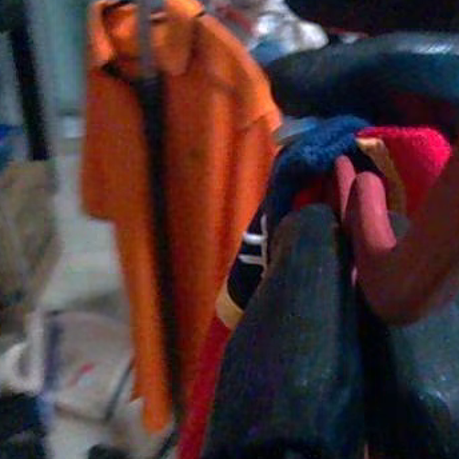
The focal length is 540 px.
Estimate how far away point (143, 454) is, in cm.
95.3
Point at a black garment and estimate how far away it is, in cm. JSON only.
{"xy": [298, 306], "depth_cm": 6.4}
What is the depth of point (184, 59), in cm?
59.7
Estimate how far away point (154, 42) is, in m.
0.621
